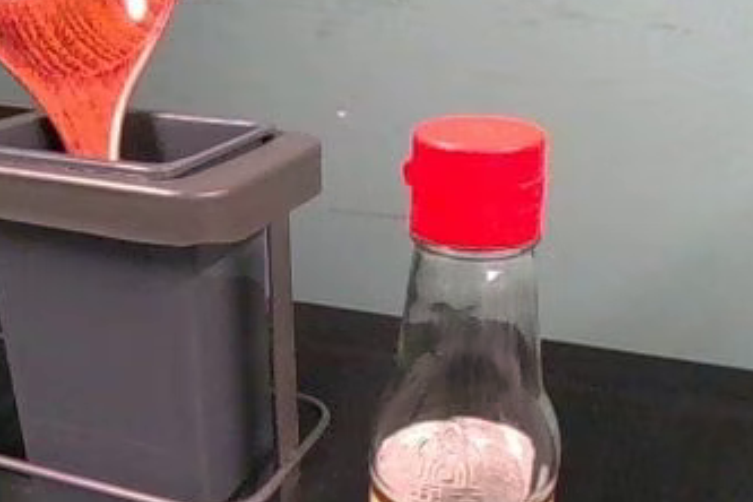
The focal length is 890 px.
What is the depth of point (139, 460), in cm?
22.3
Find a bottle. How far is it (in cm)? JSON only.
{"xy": [466, 430], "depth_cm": 19.7}
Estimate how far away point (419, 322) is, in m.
0.197
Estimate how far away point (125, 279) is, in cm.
20.2
